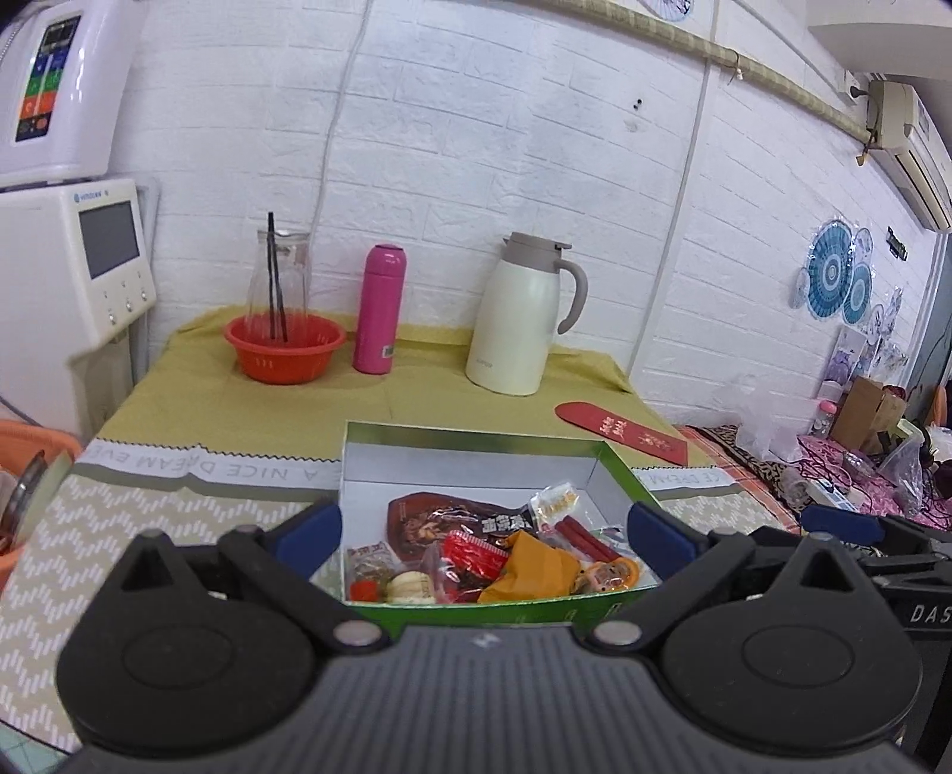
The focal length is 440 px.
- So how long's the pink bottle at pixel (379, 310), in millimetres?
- 203 mm end to end.
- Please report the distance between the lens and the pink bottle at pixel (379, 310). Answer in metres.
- Roughly 0.650 m from the viewpoint.
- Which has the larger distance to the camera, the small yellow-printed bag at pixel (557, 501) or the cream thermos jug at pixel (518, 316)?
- I'd go with the cream thermos jug.
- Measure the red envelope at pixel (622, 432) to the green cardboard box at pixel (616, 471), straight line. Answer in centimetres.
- My estimate is 25.1 cm.
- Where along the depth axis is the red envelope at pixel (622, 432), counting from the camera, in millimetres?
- 691 mm, roughly.
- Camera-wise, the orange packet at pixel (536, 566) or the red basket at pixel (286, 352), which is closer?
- the orange packet
